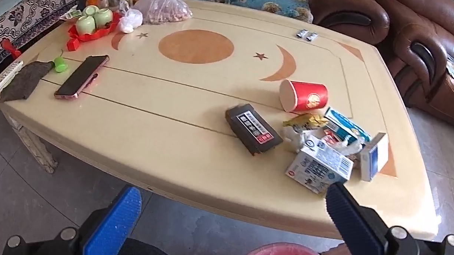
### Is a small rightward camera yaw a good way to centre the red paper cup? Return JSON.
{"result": "yes"}

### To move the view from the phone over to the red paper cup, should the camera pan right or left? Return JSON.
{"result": "right"}

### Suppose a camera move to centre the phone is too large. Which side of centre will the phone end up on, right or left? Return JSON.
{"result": "right"}

